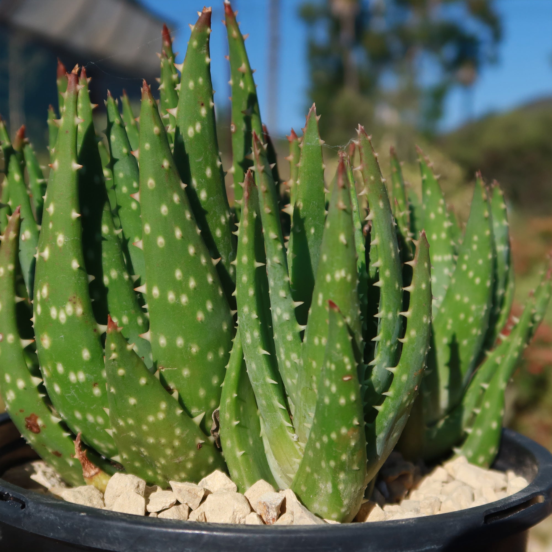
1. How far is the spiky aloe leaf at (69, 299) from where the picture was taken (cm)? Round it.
It's about 23 cm away.
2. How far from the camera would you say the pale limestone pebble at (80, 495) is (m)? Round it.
The camera is 0.24 m from the pale limestone pebble at (80, 495).
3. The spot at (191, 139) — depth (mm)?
Approximately 248 mm.
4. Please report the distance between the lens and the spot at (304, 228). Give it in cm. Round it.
Close to 24 cm.
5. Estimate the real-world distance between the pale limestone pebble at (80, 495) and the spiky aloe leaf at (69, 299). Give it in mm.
Approximately 56 mm.
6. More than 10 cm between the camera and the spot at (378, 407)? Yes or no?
yes
